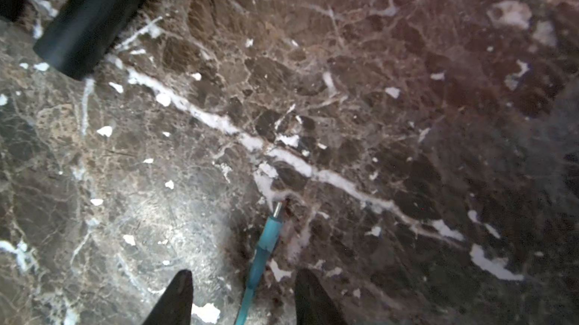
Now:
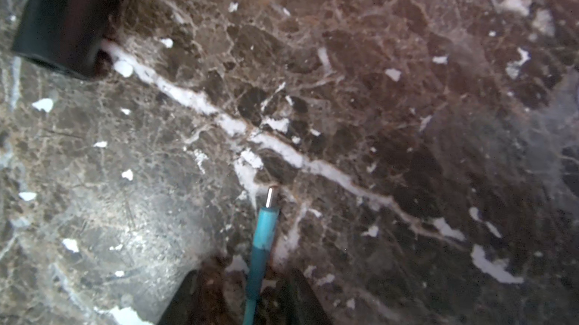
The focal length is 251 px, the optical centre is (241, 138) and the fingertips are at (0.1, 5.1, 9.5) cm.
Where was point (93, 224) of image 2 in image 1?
[145, 224]
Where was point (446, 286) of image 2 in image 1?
[446, 281]
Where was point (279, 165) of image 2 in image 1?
[292, 175]
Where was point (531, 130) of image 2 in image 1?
[531, 137]
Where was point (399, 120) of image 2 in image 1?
[399, 133]
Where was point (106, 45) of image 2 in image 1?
[149, 81]
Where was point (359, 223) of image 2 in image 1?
[363, 224]
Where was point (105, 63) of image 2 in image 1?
[149, 96]
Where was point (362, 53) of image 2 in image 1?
[363, 75]
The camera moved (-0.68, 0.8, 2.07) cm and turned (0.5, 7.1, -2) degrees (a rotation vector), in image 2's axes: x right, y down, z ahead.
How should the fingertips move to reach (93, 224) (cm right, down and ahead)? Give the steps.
In image 1: (145, 224)
Lens distortion: small
With the camera's turn undone = (145, 224) rotated by (-0.5, -7.1, 2) degrees = (104, 227)
Disparity in x = 104 - 93 = 11 px
Pixels from centre = 104 - 241 = -137 px
Depth = (focal length * move right - pixels from centre * move ahead) / disparity = (251 * (-0.68) - (-137) * 2.07) / 11 = (-170.68 - (-283.59)) / 11 = 112.91 / 11 = 10.3 cm
Right of the camera ~ -6.1 cm
Down from the camera ~ 3.3 cm
From the fingertips = (right, down, depth) - fingertips = (-6.1, 3.3, 10.3) - (0.1, 5.1, 9.5) = (-6.2, -1.8, 0.8) cm
Between the fingers? no
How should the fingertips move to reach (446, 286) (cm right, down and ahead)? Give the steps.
In image 1: (446, 281)
Lens distortion: small
With the camera's turn undone = (446, 281) rotated by (-0.5, -7.1, 2) degrees = (395, 278)
Disparity in x = 395 - 446 = -51 px
Pixels from centre = 395 - 241 = 154 px
Depth = (focal length * move right - pixels from centre * move ahead) / disparity = (251 * (-0.68) - 154 * 2.07) / (-51) = (-170.68 - 318.78) / (-51) = -489.46 / (-51) = 9.6 cm
Right of the camera ~ 7.9 cm
Down from the camera ~ 5.3 cm
From the fingertips = (right, down, depth) - fingertips = (7.9, 5.3, 9.6) - (0.1, 5.1, 9.5) = (7.8, 0.2, 0.1) cm
Between the fingers? no
